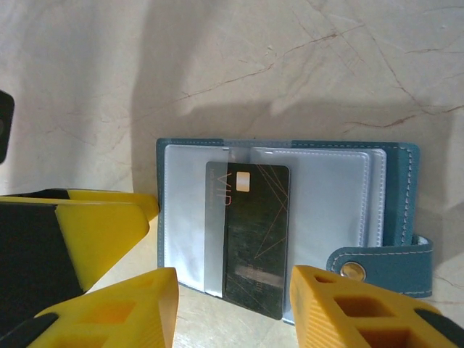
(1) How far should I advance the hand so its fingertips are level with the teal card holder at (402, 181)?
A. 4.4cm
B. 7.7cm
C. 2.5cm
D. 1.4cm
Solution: A
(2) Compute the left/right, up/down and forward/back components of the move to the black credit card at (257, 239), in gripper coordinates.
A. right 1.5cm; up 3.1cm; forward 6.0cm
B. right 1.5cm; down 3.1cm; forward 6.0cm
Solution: B
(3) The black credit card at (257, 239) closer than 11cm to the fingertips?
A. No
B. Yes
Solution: B
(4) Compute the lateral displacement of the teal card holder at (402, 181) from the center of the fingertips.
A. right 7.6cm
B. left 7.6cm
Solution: A
